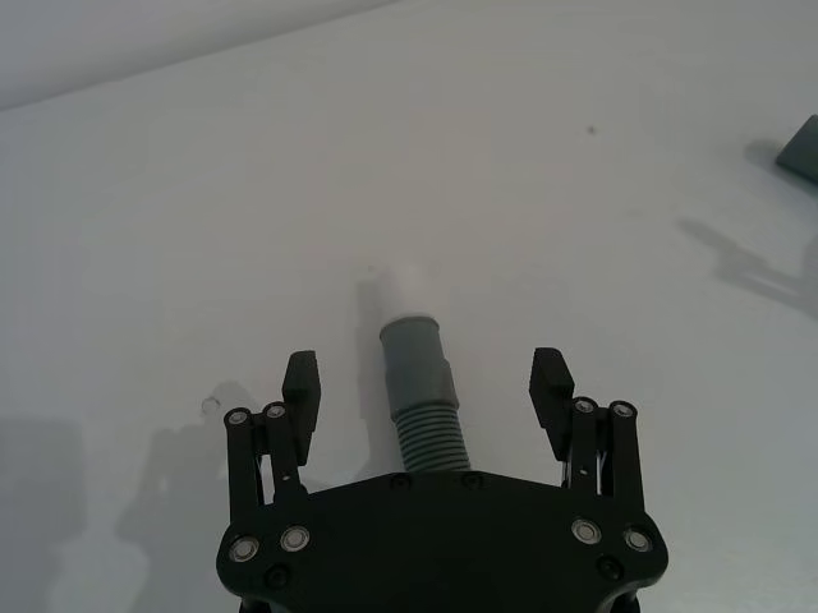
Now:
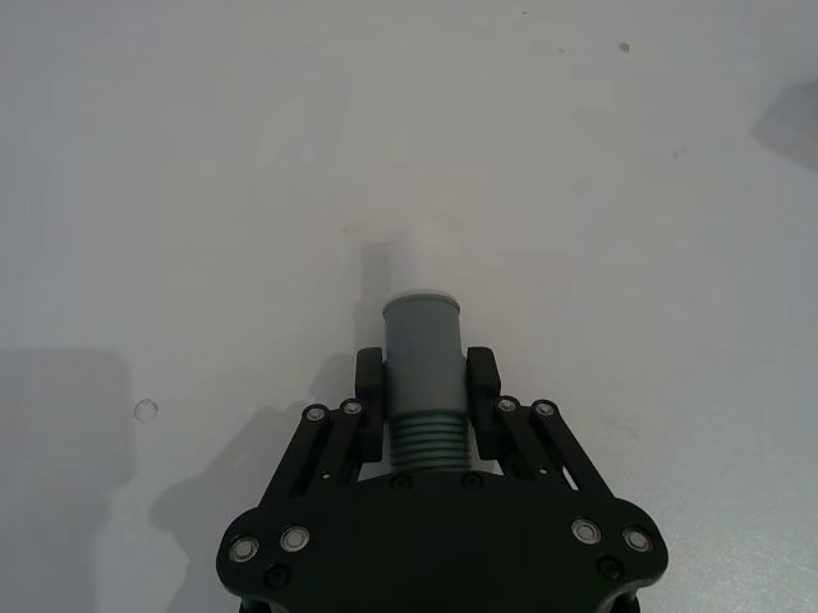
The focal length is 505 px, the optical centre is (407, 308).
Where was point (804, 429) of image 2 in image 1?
[718, 429]
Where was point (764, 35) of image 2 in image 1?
[690, 140]
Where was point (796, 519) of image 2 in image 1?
[712, 494]
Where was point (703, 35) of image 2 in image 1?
[643, 139]
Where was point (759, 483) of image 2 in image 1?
[684, 467]
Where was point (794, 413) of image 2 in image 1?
[710, 417]
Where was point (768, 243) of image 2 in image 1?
[692, 292]
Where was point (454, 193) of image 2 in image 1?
[454, 251]
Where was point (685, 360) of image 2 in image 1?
[627, 376]
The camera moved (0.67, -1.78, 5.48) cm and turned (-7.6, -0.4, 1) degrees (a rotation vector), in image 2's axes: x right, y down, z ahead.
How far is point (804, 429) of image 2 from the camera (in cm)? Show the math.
Match in image 1: (718, 429)
Lens distortion: small
Without the rotation = (718, 429) rotated by (7.6, 0.4, -1) degrees = (717, 355)
Parallax in x = 717 - 804 = -87 px
Pixels from centre = 717 - 407 = 310 px
Depth = (focal length * move right - pixels from centre * move ahead) / parallax = (505 * 0.67 - 310 * 5.48) / (-87) = (338.35 - 1698.8) / (-87) = -1360.45 / (-87) = 15.6 cm
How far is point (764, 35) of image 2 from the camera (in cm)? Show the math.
Match in image 1: (690, 140)
Lens distortion: small
Without the rotation = (690, 140) rotated by (7.6, 0.4, -1) degrees = (707, 55)
Parallax in x = 707 - 764 = -57 px
Pixels from centre = 707 - 407 = 300 px
Depth = (focal length * move right - pixels from centre * move ahead) / parallax = (505 * 0.67 - 300 * 5.48) / (-57) = (338.35 - 1644) / (-57) = -1305.65 / (-57) = 22.9 cm
